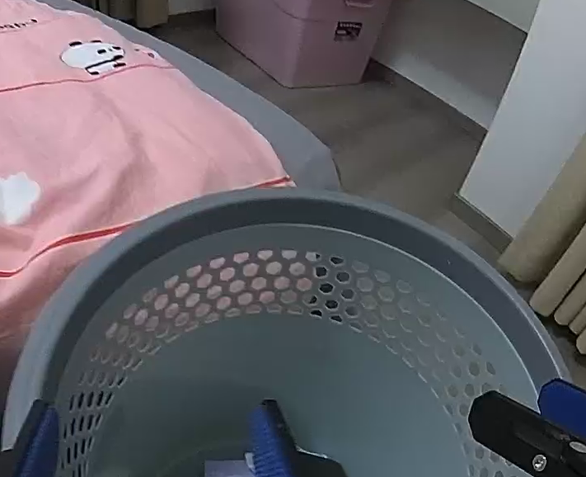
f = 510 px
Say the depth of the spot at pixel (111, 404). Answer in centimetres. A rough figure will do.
26 centimetres

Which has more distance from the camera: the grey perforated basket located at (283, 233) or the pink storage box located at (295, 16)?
the pink storage box

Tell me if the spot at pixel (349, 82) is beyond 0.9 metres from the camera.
yes

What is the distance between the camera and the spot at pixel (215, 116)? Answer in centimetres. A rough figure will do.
57 centimetres

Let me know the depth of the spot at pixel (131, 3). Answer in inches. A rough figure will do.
74 inches

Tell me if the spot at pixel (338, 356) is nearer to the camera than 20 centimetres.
no

